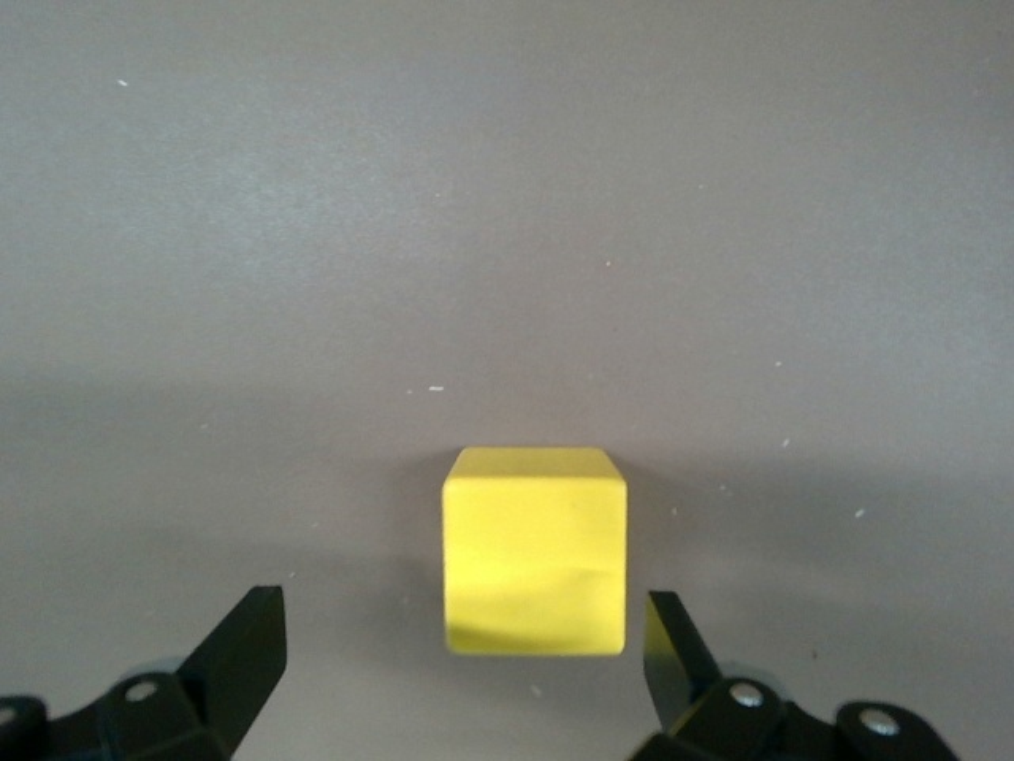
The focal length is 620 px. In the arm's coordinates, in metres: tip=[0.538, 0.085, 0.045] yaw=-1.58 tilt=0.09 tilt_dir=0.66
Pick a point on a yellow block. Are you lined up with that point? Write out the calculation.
Yellow block: at (533, 516)
Spot straight below the gripper: (471, 604)
Offset right in the image ≈ 0.017 m
Offset up in the image ≈ 0.024 m
Image right, in the arm's axes = (cos(yaw), sin(yaw)) = (cos(-1.58), sin(-1.58)) = (-0.009, -1.000)
Image up, in the arm's axes = (-sin(yaw), cos(yaw)) = (1.000, -0.009)
Move = offset right * image right + offset up * image up = 0.017 * (-0.009, -1.000) + 0.024 * (1.000, -0.009) = (0.024, -0.017) m
New position = tip + move = (0.538, 0.085) + (0.024, -0.017) = (0.562, 0.068) m
Length of the move = sqrt(0.024^2 + (-0.017)^2) = 0.029 m
Lined up (within 0.02 m)? 0.029 >= 0.02, so no
